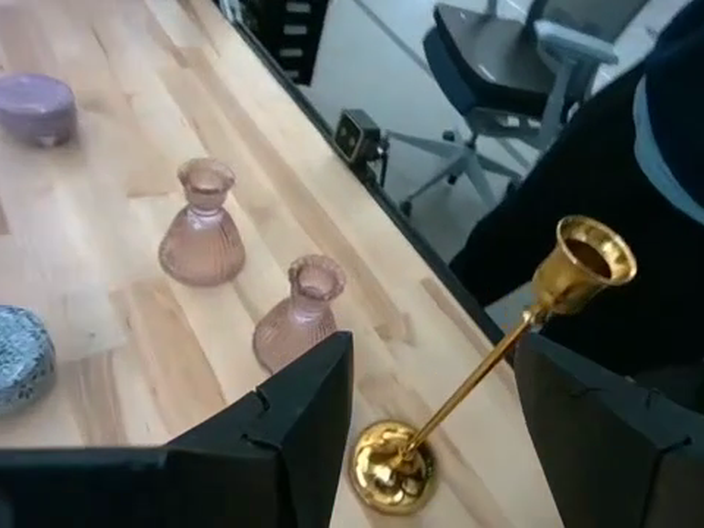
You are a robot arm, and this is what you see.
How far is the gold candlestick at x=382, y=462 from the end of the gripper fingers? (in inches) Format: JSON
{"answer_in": 9.9}
